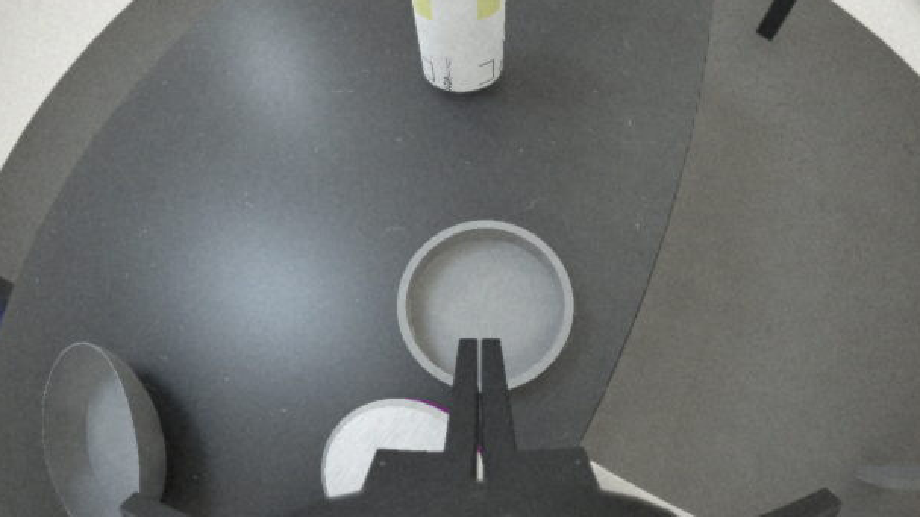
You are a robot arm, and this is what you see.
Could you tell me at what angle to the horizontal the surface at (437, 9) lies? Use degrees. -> about 90 deg
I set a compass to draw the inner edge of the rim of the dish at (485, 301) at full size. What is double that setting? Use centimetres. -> about 8.8 centimeters
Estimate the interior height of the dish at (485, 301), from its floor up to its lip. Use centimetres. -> about 1.5 centimeters
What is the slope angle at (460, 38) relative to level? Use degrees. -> about 90 deg
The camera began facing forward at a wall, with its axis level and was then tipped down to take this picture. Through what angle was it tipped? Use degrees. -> about 69 deg
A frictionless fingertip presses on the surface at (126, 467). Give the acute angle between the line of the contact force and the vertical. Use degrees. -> about 0 deg
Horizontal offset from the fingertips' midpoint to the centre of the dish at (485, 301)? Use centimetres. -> about 4.1 centimeters
